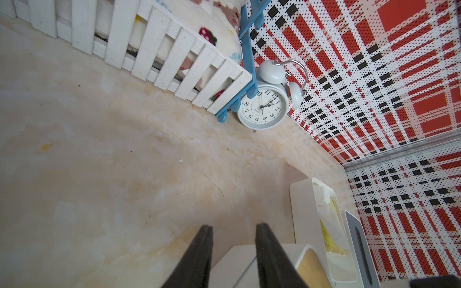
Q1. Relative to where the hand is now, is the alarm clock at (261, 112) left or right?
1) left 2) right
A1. 2

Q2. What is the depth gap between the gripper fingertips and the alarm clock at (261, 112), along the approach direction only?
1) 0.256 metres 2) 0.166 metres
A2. 1

